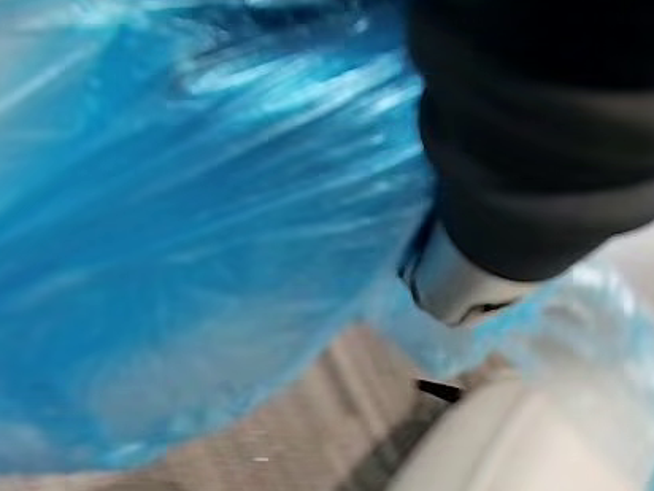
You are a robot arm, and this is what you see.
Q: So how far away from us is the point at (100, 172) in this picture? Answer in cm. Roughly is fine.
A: 12
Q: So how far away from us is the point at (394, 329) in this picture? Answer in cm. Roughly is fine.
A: 12
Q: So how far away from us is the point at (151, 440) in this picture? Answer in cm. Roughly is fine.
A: 17
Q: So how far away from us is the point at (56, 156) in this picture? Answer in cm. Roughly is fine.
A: 12
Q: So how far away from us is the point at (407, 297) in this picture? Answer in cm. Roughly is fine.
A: 11
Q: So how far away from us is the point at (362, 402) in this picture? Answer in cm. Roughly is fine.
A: 84
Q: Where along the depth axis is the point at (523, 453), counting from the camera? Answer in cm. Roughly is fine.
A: 54
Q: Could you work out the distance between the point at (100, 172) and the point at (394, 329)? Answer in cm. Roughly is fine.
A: 8
